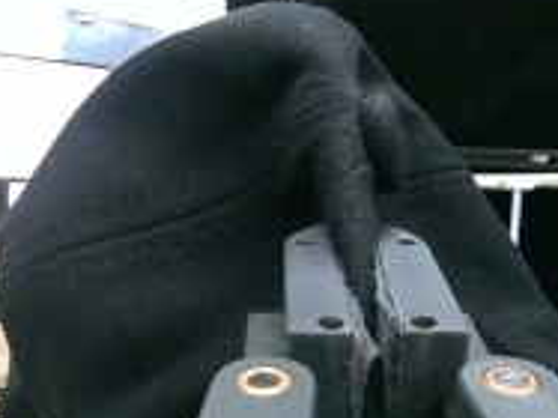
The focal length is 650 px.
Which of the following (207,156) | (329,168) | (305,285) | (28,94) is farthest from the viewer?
(28,94)

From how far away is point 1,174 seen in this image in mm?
1756

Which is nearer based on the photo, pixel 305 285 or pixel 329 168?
pixel 305 285

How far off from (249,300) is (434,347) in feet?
0.188

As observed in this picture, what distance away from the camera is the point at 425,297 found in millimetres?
87

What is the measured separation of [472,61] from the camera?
1.344 m

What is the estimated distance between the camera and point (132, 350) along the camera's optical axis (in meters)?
0.127

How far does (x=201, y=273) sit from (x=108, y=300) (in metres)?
0.019

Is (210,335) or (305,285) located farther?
(210,335)

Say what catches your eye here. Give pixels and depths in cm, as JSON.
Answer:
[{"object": "cap", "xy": [204, 243], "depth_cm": 13.4}]

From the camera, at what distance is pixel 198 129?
0.145 metres

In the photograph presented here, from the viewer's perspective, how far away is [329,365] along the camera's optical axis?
0.081m

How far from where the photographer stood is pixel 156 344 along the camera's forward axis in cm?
12.7

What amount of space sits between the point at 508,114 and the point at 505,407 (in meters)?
1.316

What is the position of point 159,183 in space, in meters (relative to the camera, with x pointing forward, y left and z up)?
(0.140, 0.026, 0.005)

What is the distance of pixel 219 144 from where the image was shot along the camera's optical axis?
0.143 metres

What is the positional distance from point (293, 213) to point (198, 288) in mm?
25

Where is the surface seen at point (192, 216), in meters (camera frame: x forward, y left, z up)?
(0.136, 0.018, -0.002)
